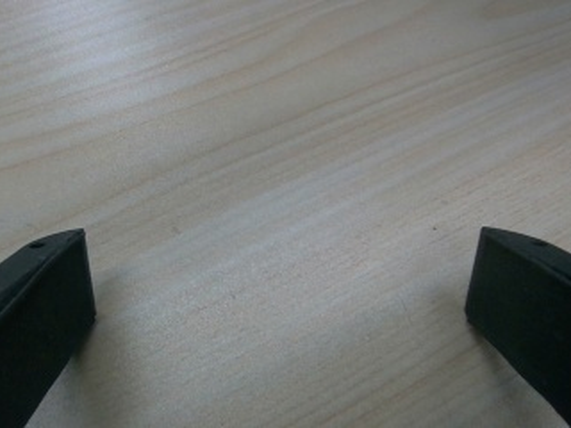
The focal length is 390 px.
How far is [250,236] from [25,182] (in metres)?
0.076

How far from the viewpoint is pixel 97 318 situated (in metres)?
0.102

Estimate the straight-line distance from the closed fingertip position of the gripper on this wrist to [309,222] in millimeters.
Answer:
13

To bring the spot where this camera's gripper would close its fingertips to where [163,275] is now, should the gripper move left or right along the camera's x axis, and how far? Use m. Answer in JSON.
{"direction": "left", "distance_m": 0.034}

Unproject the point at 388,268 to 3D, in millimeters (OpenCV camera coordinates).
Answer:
(30, 16, 118)

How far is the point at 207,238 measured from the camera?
0.382 feet

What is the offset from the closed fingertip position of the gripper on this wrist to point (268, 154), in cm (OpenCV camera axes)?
(-0.5, -2.8, 1.9)

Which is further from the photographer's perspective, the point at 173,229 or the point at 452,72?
the point at 452,72

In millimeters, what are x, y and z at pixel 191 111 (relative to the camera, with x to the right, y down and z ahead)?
(-34, -38, 139)

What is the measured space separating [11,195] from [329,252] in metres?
0.103

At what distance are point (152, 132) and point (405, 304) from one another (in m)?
0.099

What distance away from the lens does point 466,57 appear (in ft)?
0.543

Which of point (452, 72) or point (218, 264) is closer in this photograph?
point (218, 264)

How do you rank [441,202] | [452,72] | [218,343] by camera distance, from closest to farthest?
[218,343]
[441,202]
[452,72]

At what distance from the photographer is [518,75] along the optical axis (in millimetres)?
163

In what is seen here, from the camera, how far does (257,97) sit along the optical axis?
14.5cm

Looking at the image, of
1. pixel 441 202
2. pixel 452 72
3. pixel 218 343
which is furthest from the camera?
pixel 452 72

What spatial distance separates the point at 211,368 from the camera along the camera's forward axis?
99mm

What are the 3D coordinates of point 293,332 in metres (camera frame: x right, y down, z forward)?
(0.002, 0.032, 0.106)

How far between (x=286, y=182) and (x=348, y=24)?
8.7 cm

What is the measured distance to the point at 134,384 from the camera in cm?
9.6

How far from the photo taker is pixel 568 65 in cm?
16.8

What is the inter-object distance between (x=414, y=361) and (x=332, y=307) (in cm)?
2.5

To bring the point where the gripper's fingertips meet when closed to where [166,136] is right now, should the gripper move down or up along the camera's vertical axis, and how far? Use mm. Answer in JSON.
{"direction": "up", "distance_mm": 35}

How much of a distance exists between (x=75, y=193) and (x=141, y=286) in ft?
0.131

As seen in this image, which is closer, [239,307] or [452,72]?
[239,307]

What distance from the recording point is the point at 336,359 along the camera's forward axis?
104 millimetres
